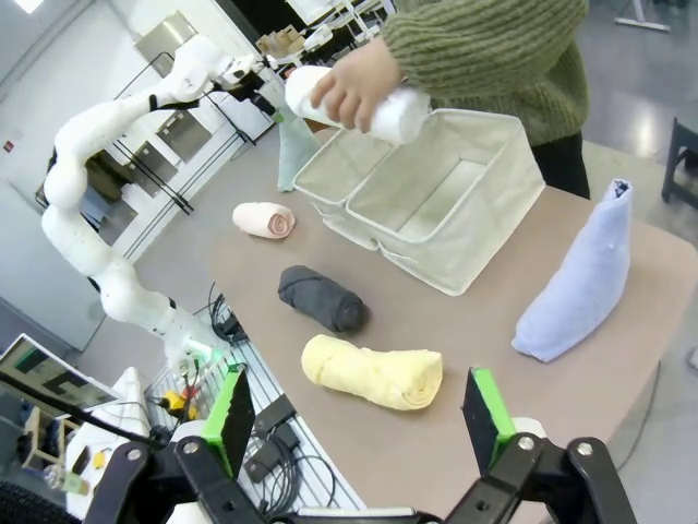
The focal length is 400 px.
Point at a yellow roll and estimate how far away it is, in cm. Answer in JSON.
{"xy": [396, 379], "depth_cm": 50.5}
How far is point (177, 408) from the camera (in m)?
0.98
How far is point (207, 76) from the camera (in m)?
0.86
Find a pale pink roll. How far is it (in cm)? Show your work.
Position in the image: (263, 218)
Edge pixels: (260, 236), (267, 202)
Apparent size = √((267 - 260)² + (236 - 202)²) = 35 px
True size ≈ 9.0 cm
Depth = focal length × true size / apparent size = 400 × 9.0 / 35 = 102.9 cm
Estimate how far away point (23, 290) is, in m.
3.38
